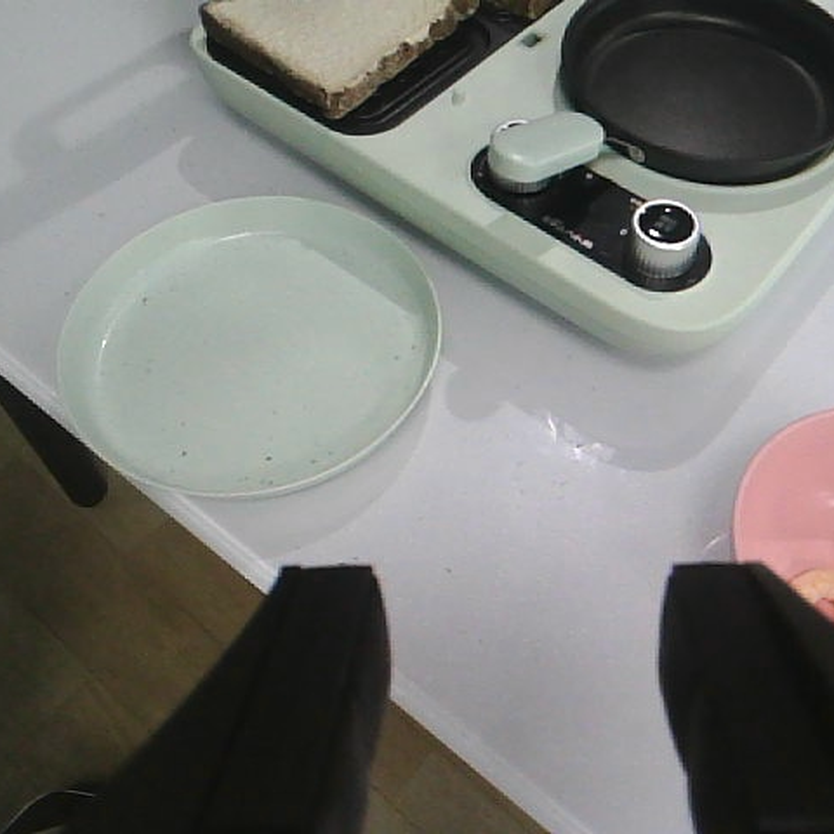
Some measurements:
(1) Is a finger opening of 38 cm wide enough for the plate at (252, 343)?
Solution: Yes
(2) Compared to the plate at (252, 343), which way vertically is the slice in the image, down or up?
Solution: up
